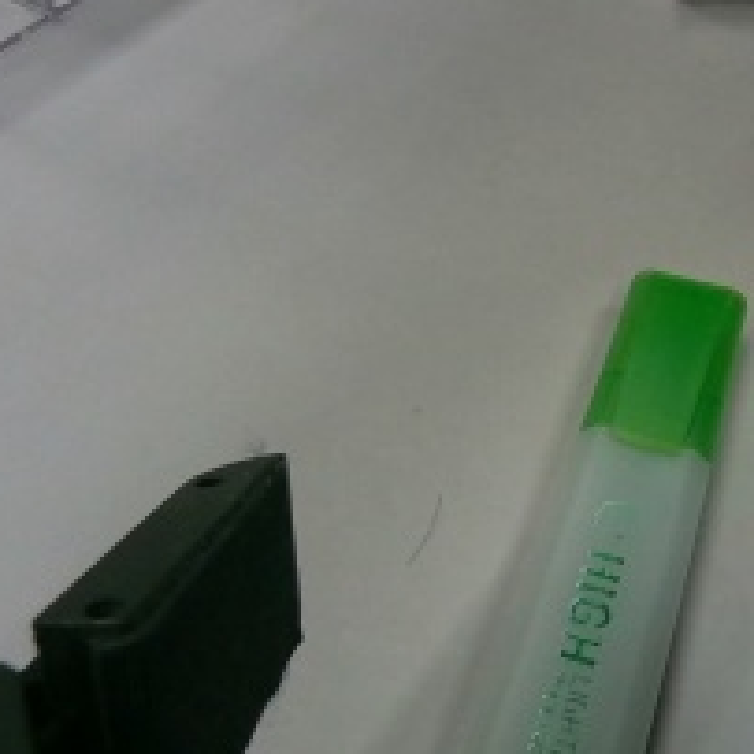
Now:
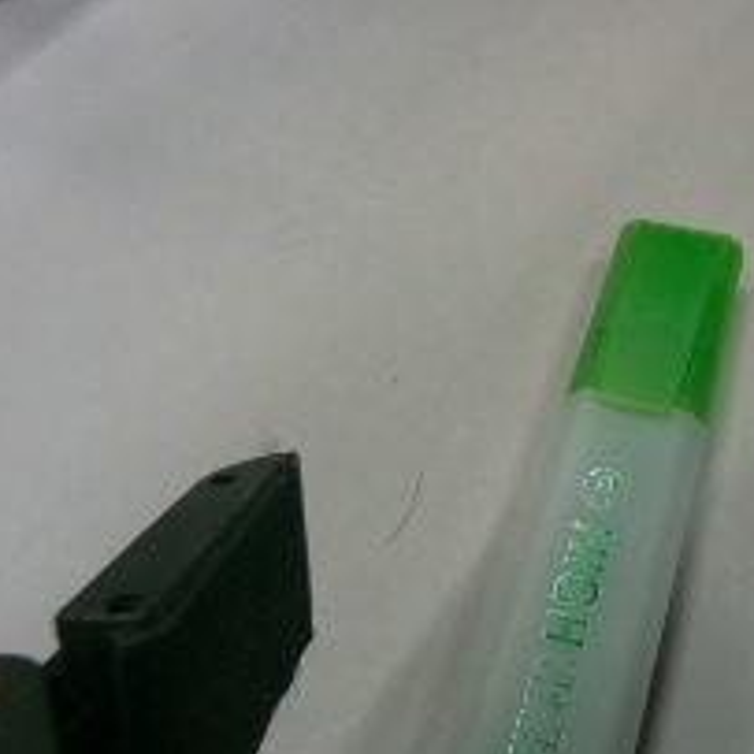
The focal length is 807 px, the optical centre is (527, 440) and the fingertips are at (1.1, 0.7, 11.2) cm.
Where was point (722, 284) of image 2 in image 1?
[727, 333]
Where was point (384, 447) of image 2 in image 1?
[404, 473]
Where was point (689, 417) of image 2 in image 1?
[695, 456]
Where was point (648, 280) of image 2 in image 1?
[659, 327]
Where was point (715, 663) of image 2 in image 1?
[716, 686]
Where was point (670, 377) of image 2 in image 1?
[679, 418]
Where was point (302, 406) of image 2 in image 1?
[326, 431]
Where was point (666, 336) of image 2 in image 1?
[675, 379]
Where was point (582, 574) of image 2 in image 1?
[595, 598]
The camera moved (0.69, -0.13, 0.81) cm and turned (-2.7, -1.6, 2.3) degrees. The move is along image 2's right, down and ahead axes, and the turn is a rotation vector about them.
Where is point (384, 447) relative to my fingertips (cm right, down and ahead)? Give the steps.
In image 1: (404, 473)
Lens distortion: small
Without the rotation = (404, 473) rotated by (2.7, 1.6, -2.3) degrees = (428, 439)
Parallax in x = 428 - 384 = 44 px
Pixels from centre = 428 - 527 = -99 px
Depth = (focal length * move right - pixels from centre * move ahead) / parallax = (807 * 0.69 - (-99) * 0.81) / 44 = (556.83 - (-80.19)) / 44 = 637.02 / 44 = 14.5 cm
Right of the camera = (x - centre x) * depth / focal length = (384 - 527) * 14.5 / 807 = -2.6 cm
Down from the camera = (y - centre y) * depth / focal length = (447 - 440) * 14.5 / 807 = 0.1 cm
From the fingertips = (right, down, depth) - fingertips = (-2.6, 0.1, 14.5) - (1.1, 0.7, 11.2) = (-3.7, -0.6, 3.3) cm
Is that point where the fingertips would close? no
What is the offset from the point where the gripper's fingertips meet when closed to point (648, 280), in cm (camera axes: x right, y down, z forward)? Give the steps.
In image 1: (659, 327)
Lens distortion: small
Without the rotation = (659, 327) rotated by (2.7, 1.6, -2.3) degrees = (678, 282)
Parallax in x = 678 - 648 = 30 px
Pixels from centre = 678 - 527 = 151 px
Depth = (focal length * move right - pixels from centre * move ahead) / parallax = (807 * 0.69 - 151 * 0.81) / 30 = (556.83 - 122.31) / 30 = 434.52 / 30 = 14.5 cm
Right of the camera = (x - centre x) * depth / focal length = (648 - 527) * 14.5 / 807 = 2.2 cm
Down from the camera = (y - centre y) * depth / focal length = (280 - 440) * 14.5 / 807 = -2.9 cm
From the fingertips = (right, down, depth) - fingertips = (2.2, -2.9, 14.5) - (1.1, 0.7, 11.2) = (1.1, -3.6, 3.3) cm
Is that point where the fingertips would close? no
